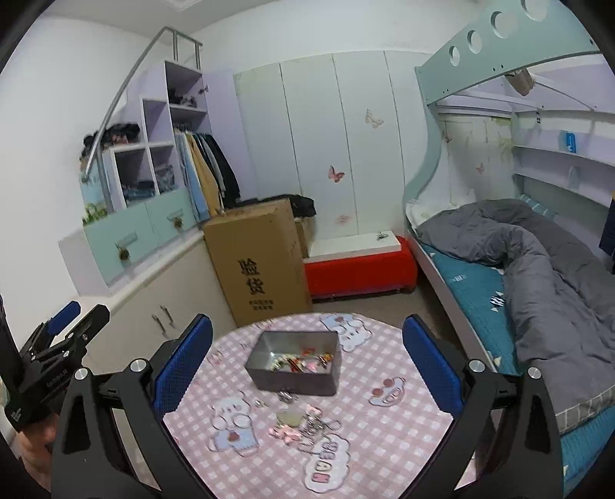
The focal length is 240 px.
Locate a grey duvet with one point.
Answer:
(538, 261)

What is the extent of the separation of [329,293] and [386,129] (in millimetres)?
1269

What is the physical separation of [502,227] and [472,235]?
0.26 meters

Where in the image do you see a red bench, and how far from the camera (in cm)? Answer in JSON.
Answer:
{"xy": [361, 269], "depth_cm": 156.5}

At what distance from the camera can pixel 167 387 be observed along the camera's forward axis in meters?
0.06

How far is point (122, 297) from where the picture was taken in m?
0.68

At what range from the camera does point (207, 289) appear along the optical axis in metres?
1.22

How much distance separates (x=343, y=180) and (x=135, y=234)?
141.2cm

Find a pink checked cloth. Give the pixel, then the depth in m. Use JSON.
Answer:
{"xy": [384, 434], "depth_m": 0.244}

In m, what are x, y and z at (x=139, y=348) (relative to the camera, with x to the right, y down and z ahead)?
(-0.640, 0.377, 0.681)

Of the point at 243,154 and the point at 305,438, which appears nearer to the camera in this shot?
the point at 305,438

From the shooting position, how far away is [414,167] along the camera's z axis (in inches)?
62.25

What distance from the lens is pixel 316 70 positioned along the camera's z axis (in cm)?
138.0

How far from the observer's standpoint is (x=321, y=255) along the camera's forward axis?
1.63 meters

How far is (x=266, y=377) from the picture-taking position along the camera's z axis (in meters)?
0.34

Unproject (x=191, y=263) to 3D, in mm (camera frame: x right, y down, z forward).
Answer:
(-589, 71, 1114)

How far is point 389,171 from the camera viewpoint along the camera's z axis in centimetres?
162.7

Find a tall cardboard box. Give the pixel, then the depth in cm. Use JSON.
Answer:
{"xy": [258, 261], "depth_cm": 123.5}

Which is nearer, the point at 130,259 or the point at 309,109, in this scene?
the point at 130,259

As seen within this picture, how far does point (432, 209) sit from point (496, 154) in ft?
2.76

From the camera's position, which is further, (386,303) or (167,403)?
(386,303)

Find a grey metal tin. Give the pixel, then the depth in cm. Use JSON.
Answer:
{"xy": [294, 363], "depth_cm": 39.9}
